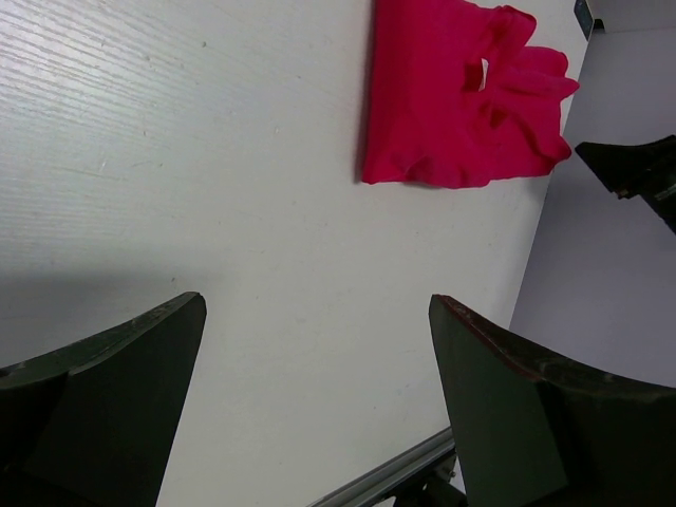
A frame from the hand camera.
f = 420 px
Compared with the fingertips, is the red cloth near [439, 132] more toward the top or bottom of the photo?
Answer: Top.
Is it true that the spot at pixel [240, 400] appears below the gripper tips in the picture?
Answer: Yes.
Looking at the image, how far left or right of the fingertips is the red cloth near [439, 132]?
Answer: Right by 9.8 cm.
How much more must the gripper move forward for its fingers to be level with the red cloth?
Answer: 22.6 cm.
